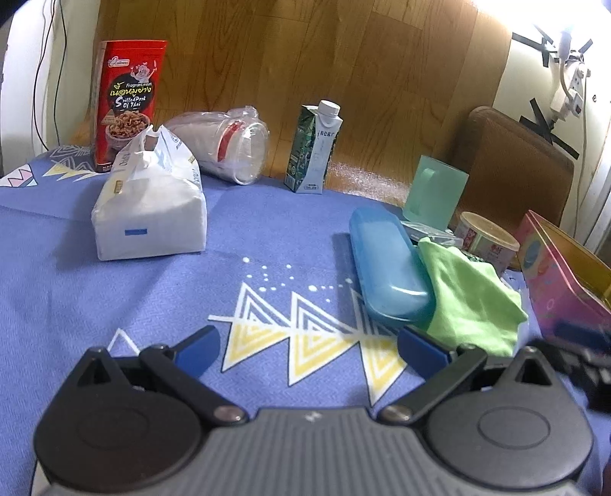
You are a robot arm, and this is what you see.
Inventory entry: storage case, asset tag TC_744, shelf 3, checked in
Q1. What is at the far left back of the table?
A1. A red snack pouch

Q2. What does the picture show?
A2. A robot gripper faces a table with a blue patterned cloth, holding packages, a carton, a blue plastic case, a green cloth and other household items.

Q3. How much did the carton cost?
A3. I can't tell the carton's price from the photo.

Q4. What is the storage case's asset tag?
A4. The storage case's asset tag is TC_744.

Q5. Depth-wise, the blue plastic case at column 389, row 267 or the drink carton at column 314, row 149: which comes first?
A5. Comparing the blue plastic case at column 389, row 267 with the drink carton at column 314, row 149, the nearer to the camera is the blue plastic case.

